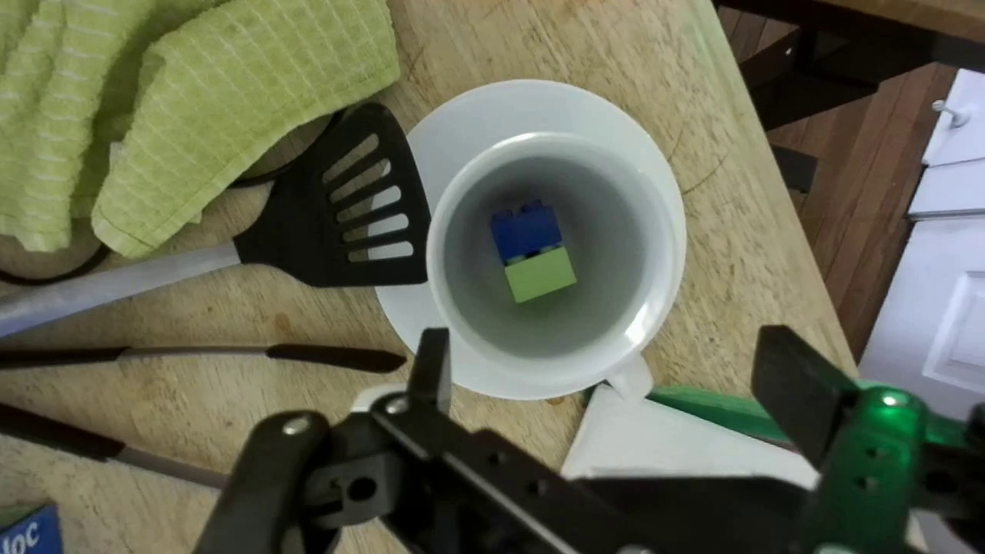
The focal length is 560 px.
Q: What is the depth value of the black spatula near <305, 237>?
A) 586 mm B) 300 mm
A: B
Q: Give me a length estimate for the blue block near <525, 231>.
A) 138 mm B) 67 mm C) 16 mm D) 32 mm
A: D
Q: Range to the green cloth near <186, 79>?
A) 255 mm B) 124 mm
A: A
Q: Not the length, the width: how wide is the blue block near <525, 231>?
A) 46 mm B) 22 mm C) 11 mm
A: B
